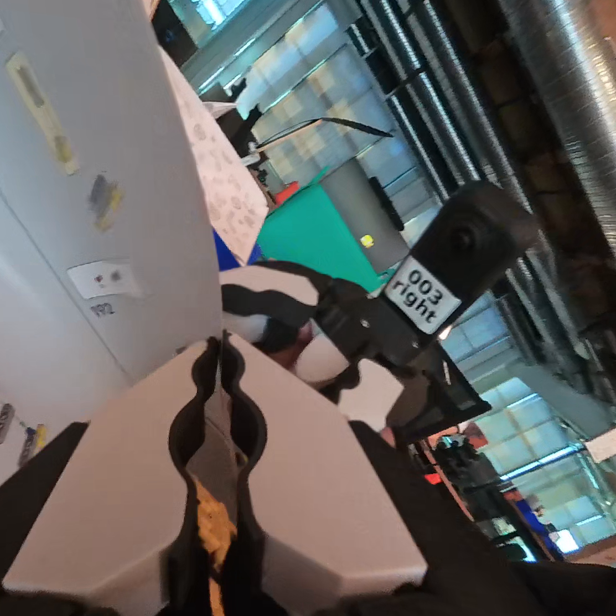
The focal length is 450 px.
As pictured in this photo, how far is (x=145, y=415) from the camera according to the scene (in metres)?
0.090

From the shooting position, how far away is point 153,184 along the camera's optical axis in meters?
0.127

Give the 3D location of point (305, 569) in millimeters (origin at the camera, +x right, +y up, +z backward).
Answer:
(-1, -39, -63)

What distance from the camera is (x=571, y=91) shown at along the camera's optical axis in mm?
3495

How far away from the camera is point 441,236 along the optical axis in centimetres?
25.7

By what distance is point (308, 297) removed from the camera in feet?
0.793

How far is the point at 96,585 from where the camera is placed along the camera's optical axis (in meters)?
0.054

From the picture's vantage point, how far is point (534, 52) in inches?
141.01

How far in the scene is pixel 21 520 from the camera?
0.061m

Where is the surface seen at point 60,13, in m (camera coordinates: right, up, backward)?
(-0.066, 0.075, -0.119)

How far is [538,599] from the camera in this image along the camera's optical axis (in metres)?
0.434

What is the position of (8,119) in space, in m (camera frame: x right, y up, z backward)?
(-0.106, 0.066, -0.151)
